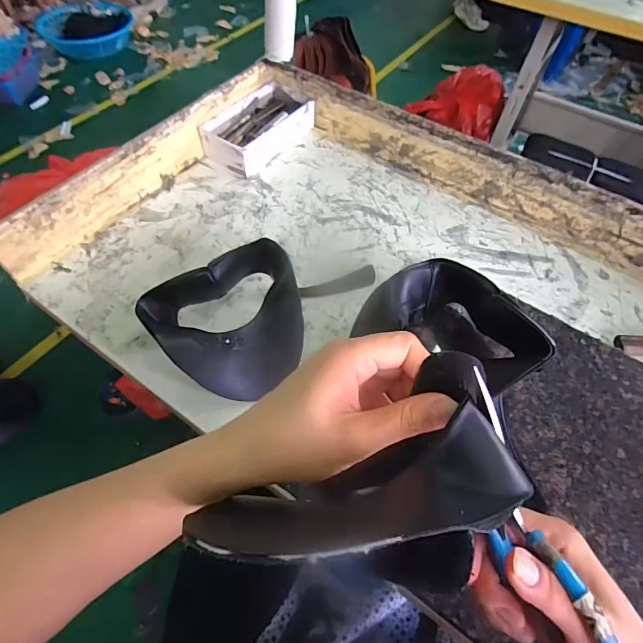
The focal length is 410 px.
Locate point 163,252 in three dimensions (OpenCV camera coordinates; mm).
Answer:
(-228, -99, 589)

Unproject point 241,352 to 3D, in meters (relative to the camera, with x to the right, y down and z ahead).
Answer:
(-0.090, 0.035, 0.458)

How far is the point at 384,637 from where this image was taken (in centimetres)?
52.9

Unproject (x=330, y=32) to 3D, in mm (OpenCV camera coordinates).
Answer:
(43, -1318, 1871)

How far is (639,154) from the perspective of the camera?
179.4cm

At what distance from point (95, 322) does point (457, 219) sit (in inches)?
21.30

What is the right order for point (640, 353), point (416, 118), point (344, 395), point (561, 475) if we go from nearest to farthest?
point (344, 395) < point (561, 475) < point (640, 353) < point (416, 118)

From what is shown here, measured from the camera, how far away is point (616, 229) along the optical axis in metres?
0.589

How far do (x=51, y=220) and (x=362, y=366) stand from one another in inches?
20.77

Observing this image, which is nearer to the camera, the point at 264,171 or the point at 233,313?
the point at 233,313

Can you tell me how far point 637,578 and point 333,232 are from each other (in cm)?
51.7

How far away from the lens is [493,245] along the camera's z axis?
0.615 m

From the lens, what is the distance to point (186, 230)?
2.012 ft

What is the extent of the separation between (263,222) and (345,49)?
170.5 centimetres

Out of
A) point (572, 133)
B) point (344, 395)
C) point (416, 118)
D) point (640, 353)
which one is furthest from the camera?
point (572, 133)

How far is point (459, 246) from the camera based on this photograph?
0.613m

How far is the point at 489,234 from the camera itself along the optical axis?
2.061 feet

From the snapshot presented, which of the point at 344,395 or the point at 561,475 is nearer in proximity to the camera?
the point at 344,395

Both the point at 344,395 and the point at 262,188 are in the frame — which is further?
the point at 262,188

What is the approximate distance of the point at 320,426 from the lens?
0.215 m

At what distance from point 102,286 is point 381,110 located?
0.518 metres

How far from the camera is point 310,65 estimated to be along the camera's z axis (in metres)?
1.854

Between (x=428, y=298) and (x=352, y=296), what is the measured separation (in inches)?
4.31
